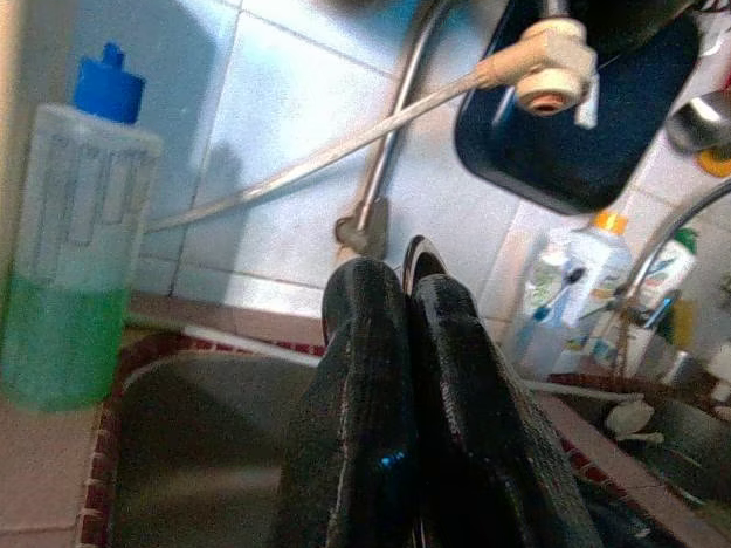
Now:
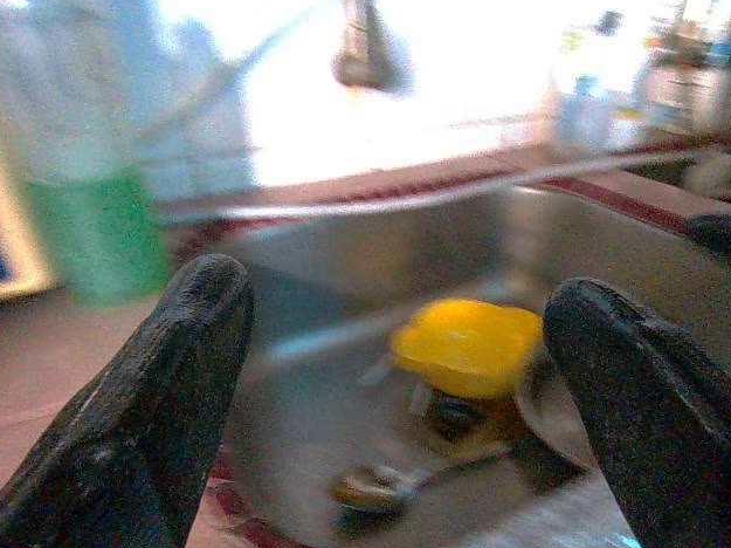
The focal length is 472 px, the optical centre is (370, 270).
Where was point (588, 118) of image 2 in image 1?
[540, 343]
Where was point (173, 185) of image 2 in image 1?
[148, 279]
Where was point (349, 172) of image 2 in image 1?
[316, 317]
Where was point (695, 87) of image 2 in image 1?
[629, 338]
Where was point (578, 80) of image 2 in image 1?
[539, 307]
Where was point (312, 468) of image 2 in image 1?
out of view
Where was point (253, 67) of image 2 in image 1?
[266, 203]
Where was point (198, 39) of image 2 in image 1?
[228, 167]
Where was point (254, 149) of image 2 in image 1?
[238, 271]
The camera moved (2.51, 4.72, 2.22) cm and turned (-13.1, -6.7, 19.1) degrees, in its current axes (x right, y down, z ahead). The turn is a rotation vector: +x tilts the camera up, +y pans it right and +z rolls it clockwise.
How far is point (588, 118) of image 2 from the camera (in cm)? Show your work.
In image 1: (540, 343)
Lens distortion: small
Corrected for the turn = (540, 343) rotated by (13.1, 6.7, -19.1) degrees = (603, 165)
Shift in y = 165 - 118 = 47 px
Pixels from centre = 165 - 270 = -105 px
Depth = (focal length * move down - pixels from centre * move ahead) / shift = (472 * 4.72 - (-105) * 2.22) / 47 = (2227.84 - (-233.1)) / 47 = 2460.94 / 47 = 52.4 cm
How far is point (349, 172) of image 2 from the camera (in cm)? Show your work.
In image 1: (316, 317)
Lens distortion: small
Corrected for the turn = (316, 317) rotated by (13.1, 6.7, -19.1) degrees = (371, 216)
Shift in y = 216 - 172 = 44 px
Pixels from centre = 216 - 270 = -54 px
Depth = (focal length * move down - pixels from centre * move ahead) / shift = (472 * 4.72 - (-54) * 2.22) / 44 = (2227.84 - (-119.88)) / 44 = 2347.72 / 44 = 53.4 cm
